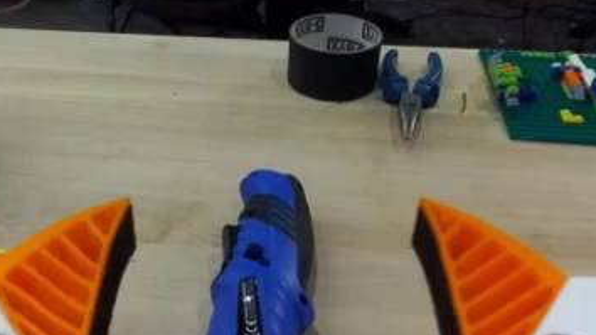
Which is the closer of the two, the screwdriver at (255, 297) or the point at (202, 53)? Reply in plain English.
=> Between the point at (202, 53) and the screwdriver at (255, 297), the nearer to the camera turns out to be the screwdriver at (255, 297).
Which is the closer of the two, the point at (541, 42) or the point at (539, 233)? Reply in plain English.
=> Between the point at (539, 233) and the point at (541, 42), the nearer to the camera turns out to be the point at (539, 233).
Which is the closer of the two, the point at (443, 22) or the point at (280, 125)? Reply in plain English.
=> Between the point at (280, 125) and the point at (443, 22), the nearer to the camera turns out to be the point at (280, 125).
Estimate how far from the lens the point at (212, 226) is. Reply in plain English.
=> The depth at the point at (212, 226) is 41.9 centimeters.
Determine whether the point at (352, 194) is positioned at a distance of less than 57 centimeters from the camera. Return a boolean.
=> true
So how far is the screwdriver at (255, 297) from the point at (539, 233)? Reply in plain English.
=> Going straight from the screwdriver at (255, 297) to the point at (539, 233) covers 22.4 centimeters.
